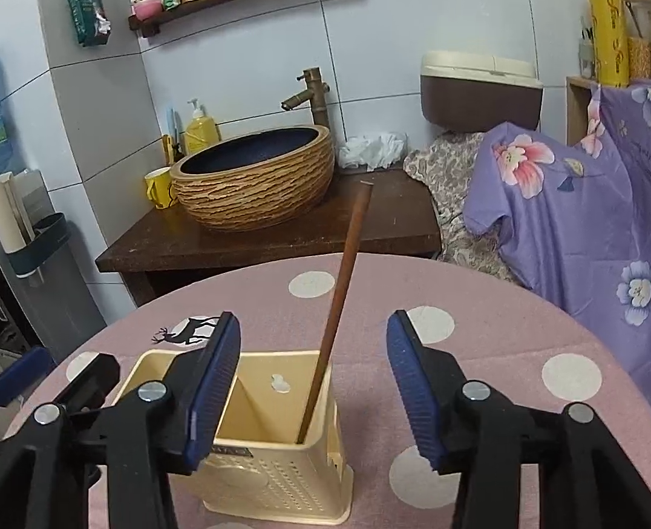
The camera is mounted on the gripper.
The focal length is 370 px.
(1) Let me know the depth of the spot at [283, 178]. I need it in millimetres. Just the number.
Solution: 695
(2) Of the spot at [52, 44] and the spot at [487, 14], which one is farther from the camera?
Solution: spot at [487, 14]
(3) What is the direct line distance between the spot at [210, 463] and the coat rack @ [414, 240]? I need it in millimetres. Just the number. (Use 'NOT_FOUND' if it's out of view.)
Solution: NOT_FOUND
(4) Which of the spot at [294, 75] and the cream plastic utensil holder @ [276, 482] is the camera farther from? (Use 'NOT_FOUND' if it's out of view.)
Solution: spot at [294, 75]
